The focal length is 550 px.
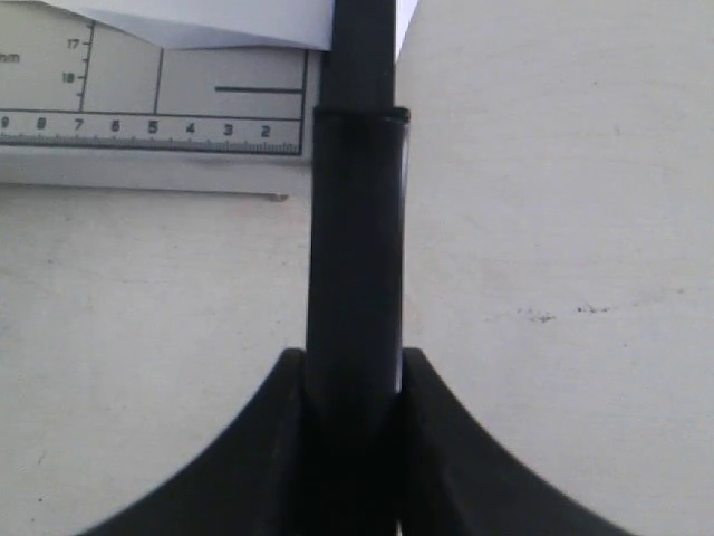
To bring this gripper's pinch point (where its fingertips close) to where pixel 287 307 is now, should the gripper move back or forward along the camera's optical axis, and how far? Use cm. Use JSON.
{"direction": "forward", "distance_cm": 6.0}

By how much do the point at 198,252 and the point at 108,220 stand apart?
3.2 cm

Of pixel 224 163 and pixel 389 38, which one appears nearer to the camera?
pixel 389 38

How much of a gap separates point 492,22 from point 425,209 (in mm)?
71

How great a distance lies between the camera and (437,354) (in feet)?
0.584

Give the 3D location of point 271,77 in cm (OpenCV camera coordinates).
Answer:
(-2.2, -4.4, 15.2)

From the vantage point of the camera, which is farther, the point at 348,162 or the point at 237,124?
the point at 237,124

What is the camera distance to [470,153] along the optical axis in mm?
188

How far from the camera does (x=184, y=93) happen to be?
152 mm

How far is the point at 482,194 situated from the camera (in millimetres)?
186

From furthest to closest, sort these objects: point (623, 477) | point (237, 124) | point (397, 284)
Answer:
point (623, 477) → point (237, 124) → point (397, 284)

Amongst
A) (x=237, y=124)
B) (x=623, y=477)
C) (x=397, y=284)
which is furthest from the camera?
(x=623, y=477)

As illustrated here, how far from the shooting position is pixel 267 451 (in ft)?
0.234

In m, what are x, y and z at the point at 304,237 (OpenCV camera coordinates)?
(-0.016, 0.000, 0.184)

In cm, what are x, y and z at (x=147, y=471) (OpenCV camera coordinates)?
(-6.3, 7.3, 17.3)

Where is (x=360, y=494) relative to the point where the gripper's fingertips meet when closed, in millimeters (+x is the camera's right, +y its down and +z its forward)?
(1, 4, -38)

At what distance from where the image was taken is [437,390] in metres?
0.089

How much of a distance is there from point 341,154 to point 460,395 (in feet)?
0.368

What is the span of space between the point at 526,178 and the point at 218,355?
117mm

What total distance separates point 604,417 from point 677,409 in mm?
23

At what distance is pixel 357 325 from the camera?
0.089 metres

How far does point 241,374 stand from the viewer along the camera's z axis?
0.177m

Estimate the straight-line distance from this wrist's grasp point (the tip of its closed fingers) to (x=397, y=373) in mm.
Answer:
32

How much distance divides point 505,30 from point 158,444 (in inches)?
7.07

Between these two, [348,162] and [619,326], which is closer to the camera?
[348,162]

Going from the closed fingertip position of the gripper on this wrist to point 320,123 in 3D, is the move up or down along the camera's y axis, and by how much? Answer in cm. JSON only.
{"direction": "up", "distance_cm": 5.3}

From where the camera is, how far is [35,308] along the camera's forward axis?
7.10 inches
